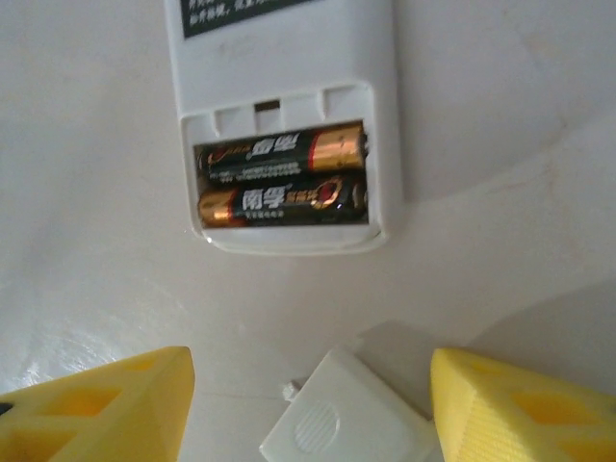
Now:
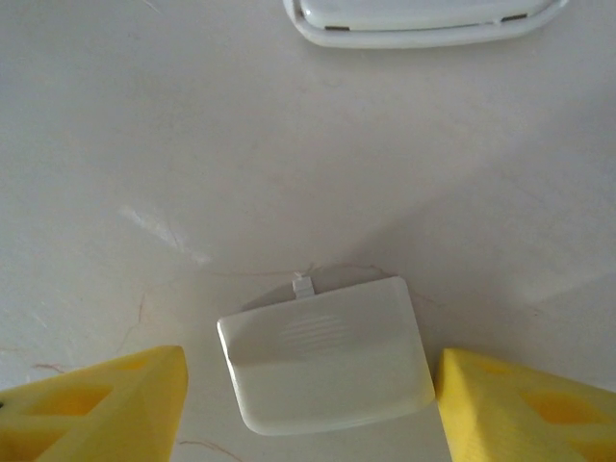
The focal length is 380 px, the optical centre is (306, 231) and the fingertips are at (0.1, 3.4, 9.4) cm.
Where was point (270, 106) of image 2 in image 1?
[211, 277]
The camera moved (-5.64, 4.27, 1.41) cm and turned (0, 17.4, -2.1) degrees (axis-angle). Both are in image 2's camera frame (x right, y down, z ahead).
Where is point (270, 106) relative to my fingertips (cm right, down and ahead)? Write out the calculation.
Same point in image 1: (211, 277)
Lens distortion: small
Corrected for the turn = (211, 277) rotated by (0, -17.4, 2.1) degrees = (72, 277)
Shift in x = 72 − 270 = -198 px
Pixels from centre = 72 − 306 = -234 px
Depth = (focal length × move right − pixels from centre × move ahead) / shift = (380 × (-5.64) − (-234) × 1.41) / (-198) = (-2143.2 − (-329.94)) / (-198) = -1813.26 / (-198) = 9.2 cm
Right of the camera = (x − centre x) × depth / focal length = (270 − 306) × 9.2 / 380 = -0.9 cm
Down from the camera = (y − centre y) × depth / focal length = (106 − 231) × 9.2 / 380 = -3.0 cm
Offset = (right, down, depth) − fingertips = (-0.9, -3.0, 9.2) − (0.1, 3.4, 9.4) = (-1.0, -6.4, -0.2) cm
Would the fingertips close on that exact spot? no
